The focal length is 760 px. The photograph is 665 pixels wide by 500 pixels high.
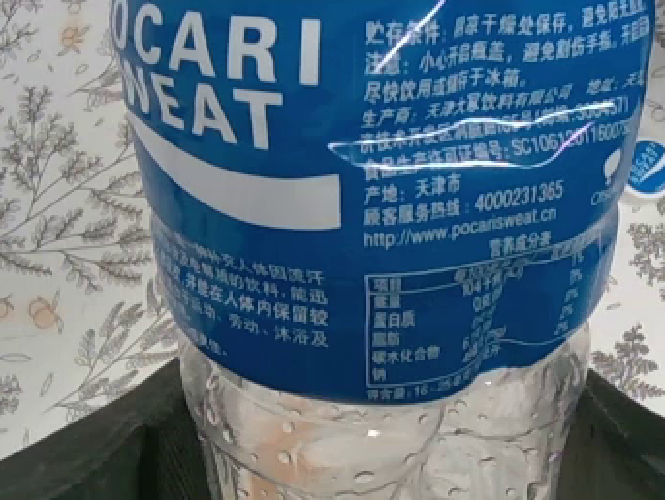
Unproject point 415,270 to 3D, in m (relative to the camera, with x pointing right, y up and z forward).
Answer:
(0.008, -0.002, 0.074)

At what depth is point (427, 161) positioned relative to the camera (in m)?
0.069

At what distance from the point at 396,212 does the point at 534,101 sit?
0.053 feet

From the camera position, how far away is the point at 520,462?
0.102m

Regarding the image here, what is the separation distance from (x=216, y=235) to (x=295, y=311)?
0.011 m

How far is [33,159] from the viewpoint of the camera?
1.178ft

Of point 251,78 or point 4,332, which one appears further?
point 4,332

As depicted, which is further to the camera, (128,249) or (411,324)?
(128,249)

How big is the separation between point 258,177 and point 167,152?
1.2 cm

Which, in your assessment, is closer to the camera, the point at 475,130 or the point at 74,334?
the point at 475,130

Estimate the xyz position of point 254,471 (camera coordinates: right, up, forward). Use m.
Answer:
(-0.010, -0.029, 0.101)

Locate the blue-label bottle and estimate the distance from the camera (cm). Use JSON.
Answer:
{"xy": [373, 183], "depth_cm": 6.9}

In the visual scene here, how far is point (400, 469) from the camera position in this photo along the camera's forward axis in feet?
0.303

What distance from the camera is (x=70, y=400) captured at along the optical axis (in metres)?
0.343

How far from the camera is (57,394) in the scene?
0.344 m

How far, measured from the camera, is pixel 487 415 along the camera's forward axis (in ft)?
0.305

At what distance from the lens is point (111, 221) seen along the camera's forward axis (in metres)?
0.353

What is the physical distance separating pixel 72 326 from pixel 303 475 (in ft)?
0.910
